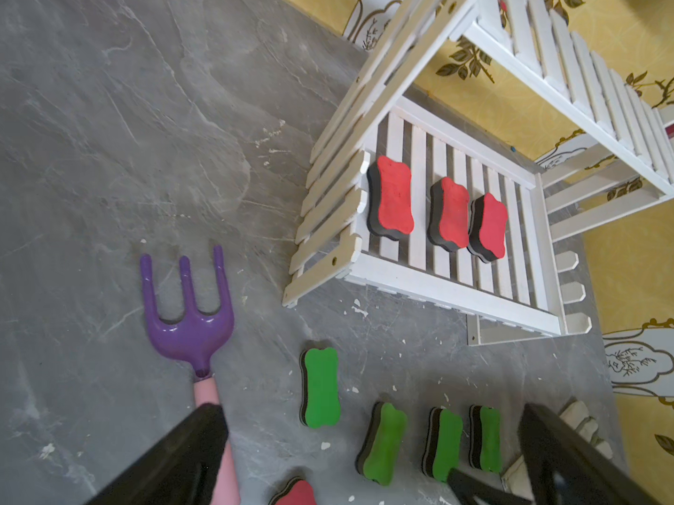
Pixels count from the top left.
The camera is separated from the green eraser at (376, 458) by 33.1cm.
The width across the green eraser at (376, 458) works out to 3.9cm.
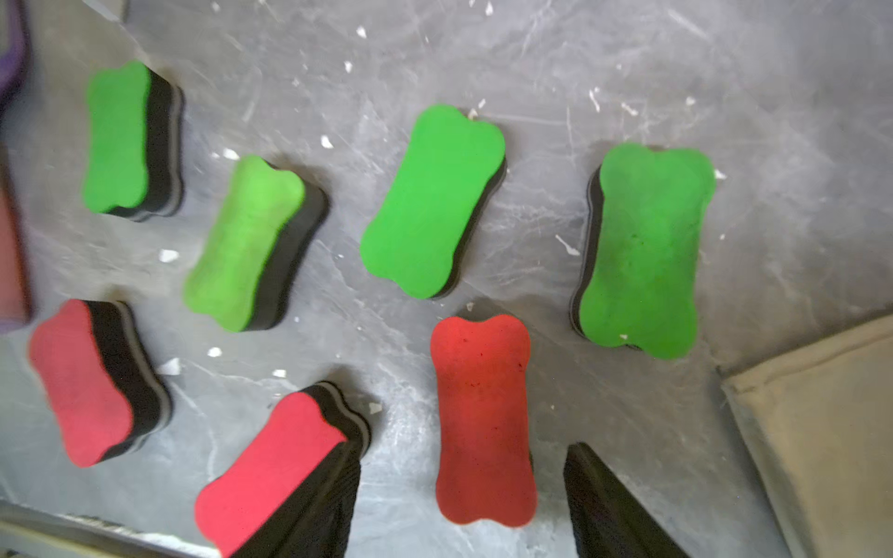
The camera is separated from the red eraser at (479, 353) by 11.9cm.
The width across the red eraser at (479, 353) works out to 3.2cm.
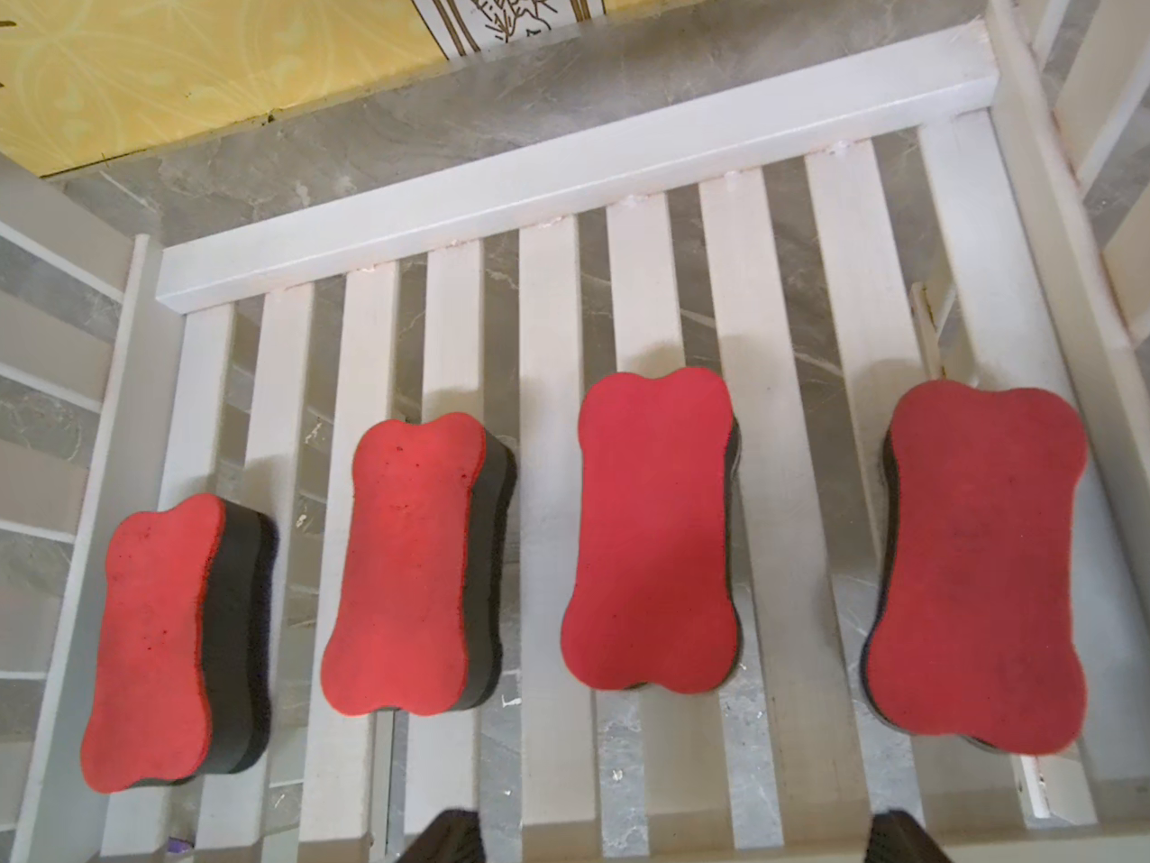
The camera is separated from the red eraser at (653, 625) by 13.2cm.
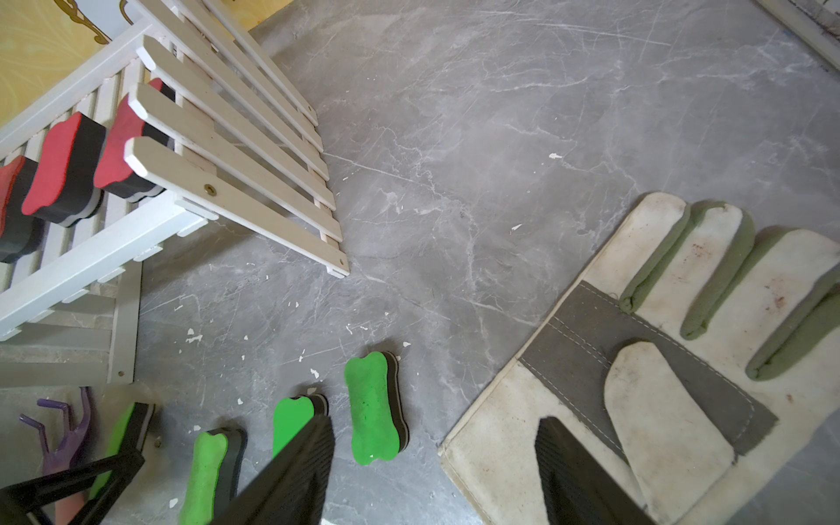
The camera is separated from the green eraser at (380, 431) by 21.6cm.
